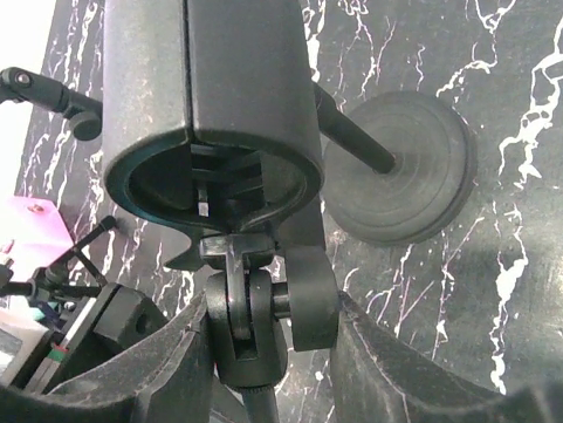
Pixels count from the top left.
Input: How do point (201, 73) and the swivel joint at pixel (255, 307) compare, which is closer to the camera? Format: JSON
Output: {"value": "point (201, 73)"}
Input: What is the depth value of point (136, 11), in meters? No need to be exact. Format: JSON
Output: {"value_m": 0.10}
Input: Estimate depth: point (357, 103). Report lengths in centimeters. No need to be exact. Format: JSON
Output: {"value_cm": 38}
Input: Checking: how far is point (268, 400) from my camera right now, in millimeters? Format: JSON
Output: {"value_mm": 152}
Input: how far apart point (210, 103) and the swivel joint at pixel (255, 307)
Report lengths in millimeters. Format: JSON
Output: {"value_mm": 57}
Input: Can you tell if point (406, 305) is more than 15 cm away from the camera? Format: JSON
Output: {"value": true}
